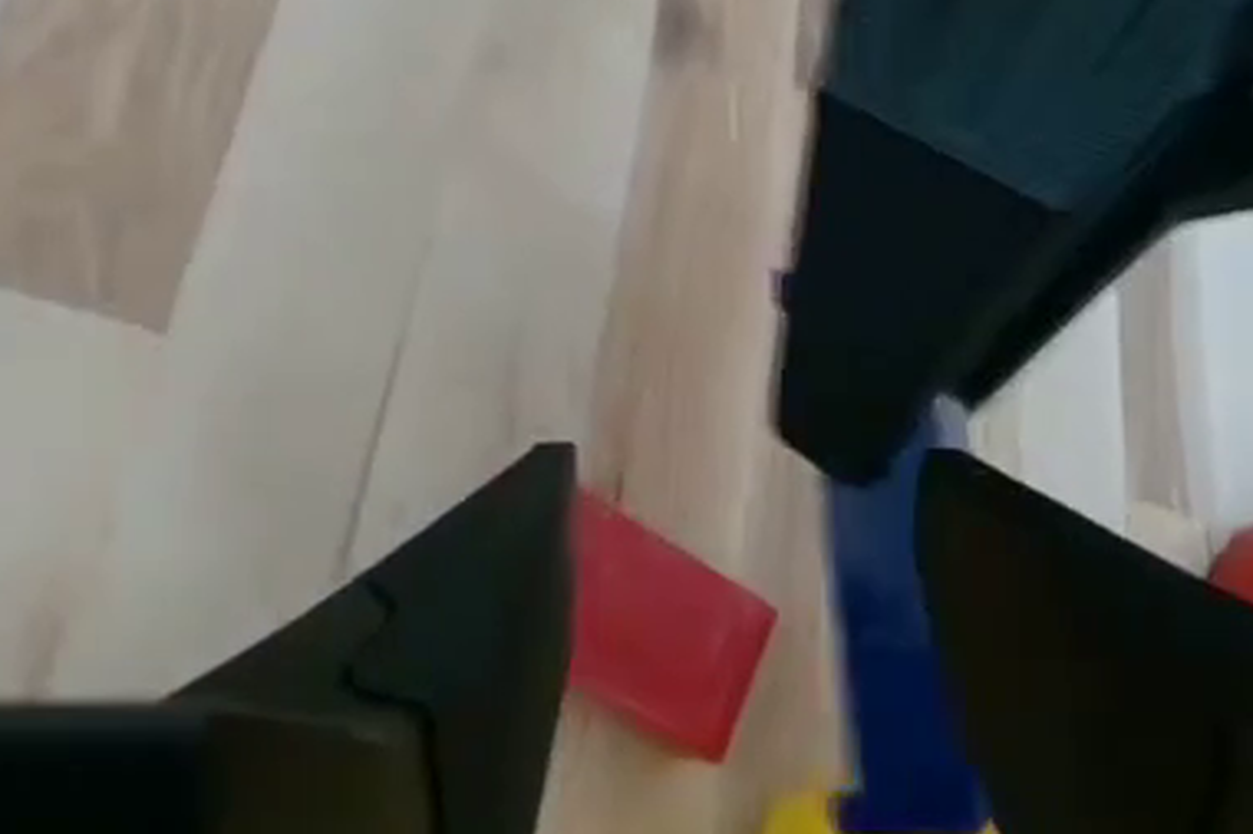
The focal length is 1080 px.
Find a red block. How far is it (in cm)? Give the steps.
Pixel: (674, 627)
Edges: (603, 703), (693, 557)
Apparent span = √((693 - 603)² + (703 - 557)²) = 172 px
True span ≈ 3.4 cm
Distance = focal length × true span / apparent span = 1080 × 3.4 / 172 = 21.3 cm
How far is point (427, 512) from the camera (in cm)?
21.4
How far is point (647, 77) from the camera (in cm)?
27.4
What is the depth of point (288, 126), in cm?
22.3
